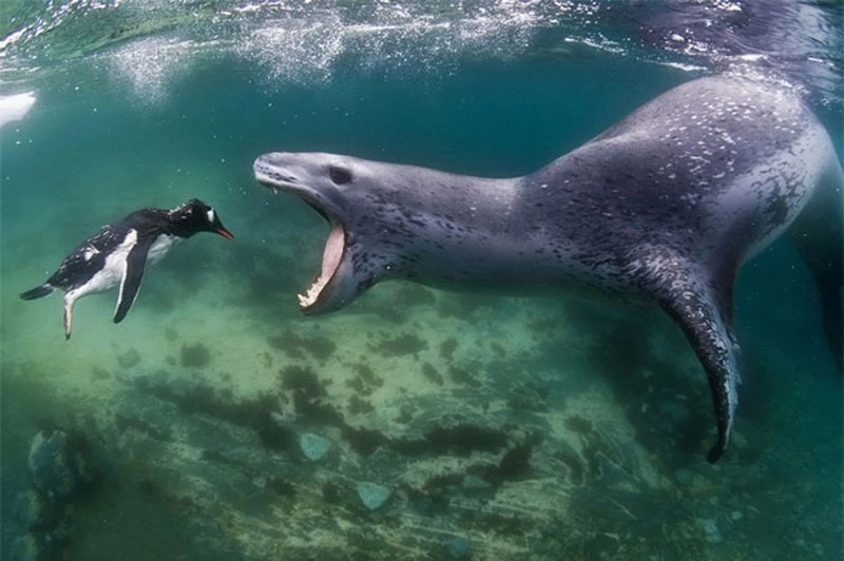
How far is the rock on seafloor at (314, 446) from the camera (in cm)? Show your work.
Edges: (298, 444), (331, 444)
Physical size ≈ 31.7 cm
Size in pixels = 331 − 298 = 33 px
Focal length ≈ 570 px
Depth = focal length × physical size ÷ size in pixels = 570 × 31.7 ÷ 33 = 547.5 cm
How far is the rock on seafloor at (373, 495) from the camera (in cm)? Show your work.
Edges: (356, 491), (390, 491)
Physical size ≈ 30.4 cm
Size in pixels = 390 − 356 = 34 px
Depth = focal length × physical size ÷ size in pixels = 570 × 30.4 ÷ 34 = 509.6 cm
